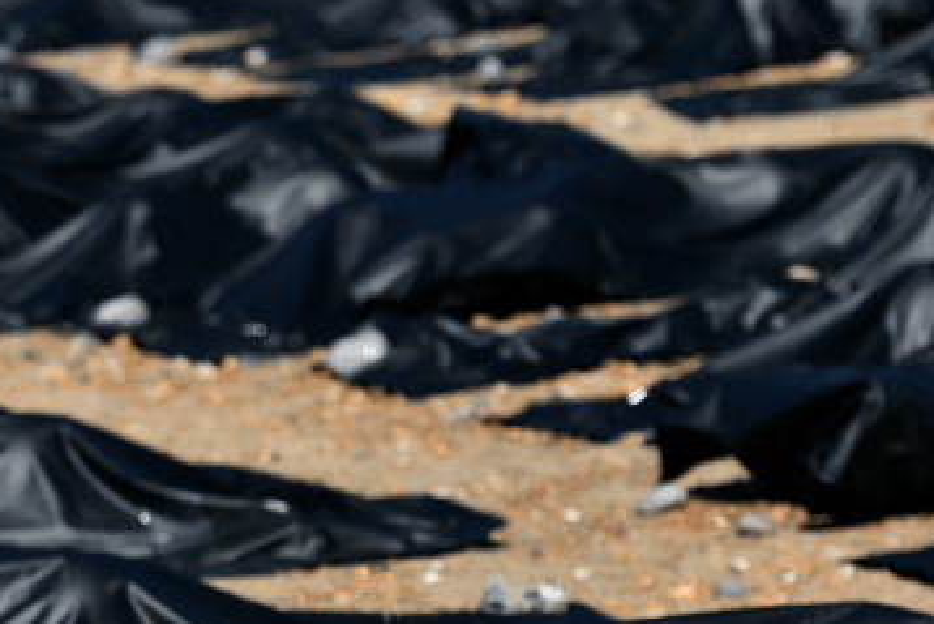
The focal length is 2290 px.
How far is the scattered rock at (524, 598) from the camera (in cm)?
853.9
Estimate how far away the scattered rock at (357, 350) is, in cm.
1196.9
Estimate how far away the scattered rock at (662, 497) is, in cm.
968.8
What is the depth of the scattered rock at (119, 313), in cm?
1307.8
